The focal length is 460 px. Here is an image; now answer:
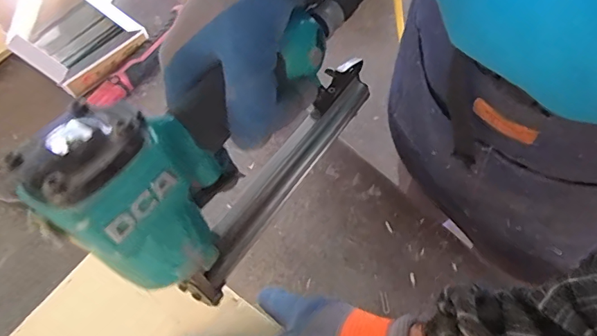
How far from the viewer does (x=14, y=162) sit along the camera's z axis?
0.233 m

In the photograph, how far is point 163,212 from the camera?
0.822 ft

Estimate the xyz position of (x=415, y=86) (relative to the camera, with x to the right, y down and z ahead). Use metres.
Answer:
(0.145, -0.099, 0.543)

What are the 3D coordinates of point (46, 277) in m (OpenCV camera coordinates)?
(-0.256, 0.112, 0.545)

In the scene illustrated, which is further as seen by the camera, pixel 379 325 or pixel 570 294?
pixel 379 325

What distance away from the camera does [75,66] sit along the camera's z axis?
628mm

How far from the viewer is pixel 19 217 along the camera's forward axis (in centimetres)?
58.1

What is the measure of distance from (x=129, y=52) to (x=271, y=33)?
427 millimetres

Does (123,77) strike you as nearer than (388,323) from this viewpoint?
No

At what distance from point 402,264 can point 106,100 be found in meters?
0.419

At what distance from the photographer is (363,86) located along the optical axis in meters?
0.400

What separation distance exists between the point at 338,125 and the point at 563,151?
0.637 ft

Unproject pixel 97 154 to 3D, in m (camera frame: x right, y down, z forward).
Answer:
(-0.086, -0.007, 0.222)

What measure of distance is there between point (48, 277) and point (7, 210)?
0.101 metres

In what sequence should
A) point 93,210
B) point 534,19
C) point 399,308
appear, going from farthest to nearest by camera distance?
point 399,308
point 534,19
point 93,210

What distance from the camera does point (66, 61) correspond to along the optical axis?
0.646 m

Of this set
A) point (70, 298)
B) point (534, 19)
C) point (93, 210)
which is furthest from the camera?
point (70, 298)

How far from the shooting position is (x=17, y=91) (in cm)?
66.5

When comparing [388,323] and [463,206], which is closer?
[388,323]

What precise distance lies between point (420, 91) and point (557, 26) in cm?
29.2

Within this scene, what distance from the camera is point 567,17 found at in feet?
0.754

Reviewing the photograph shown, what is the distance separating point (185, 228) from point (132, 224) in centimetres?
3.6

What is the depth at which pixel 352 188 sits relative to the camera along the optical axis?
1.774 ft
